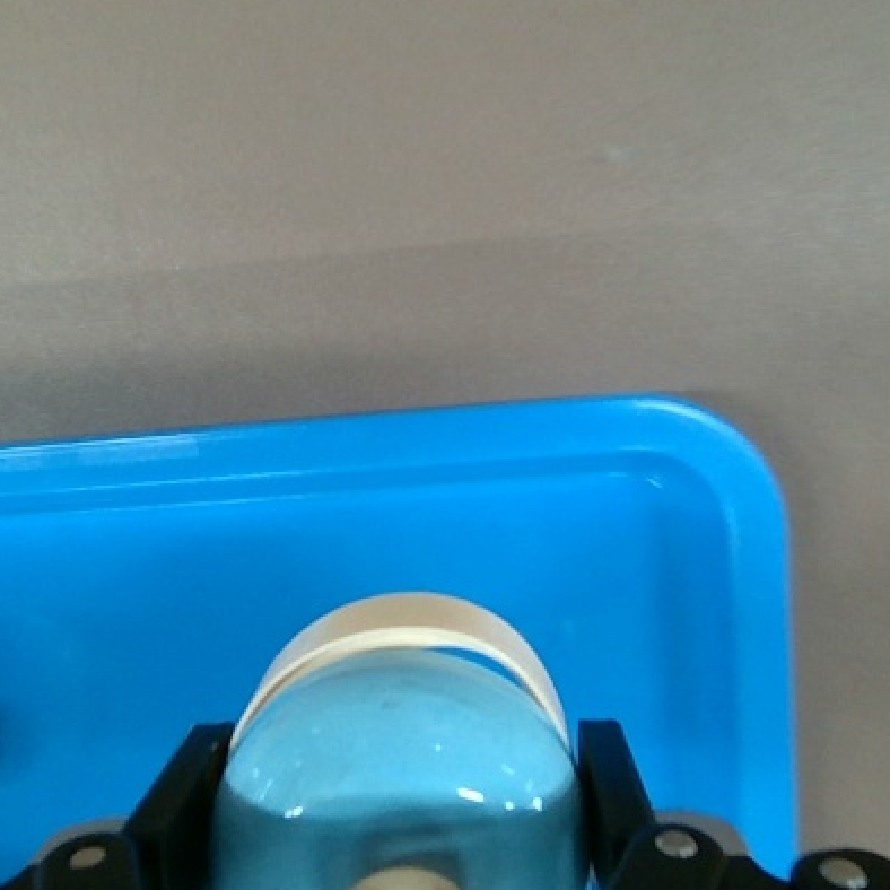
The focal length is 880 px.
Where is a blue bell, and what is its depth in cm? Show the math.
Pixel: (400, 796)
Opposite edges: (222, 784), (579, 784)
Size in pixels = 579 − 222 = 357 px
True size ≈ 5.2 cm
Distance = focal length × true size ÷ size in pixels = 880 × 5.2 ÷ 357 = 12.8 cm
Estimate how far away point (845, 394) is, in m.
0.24
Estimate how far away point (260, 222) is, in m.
0.24
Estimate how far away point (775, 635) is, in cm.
21.8
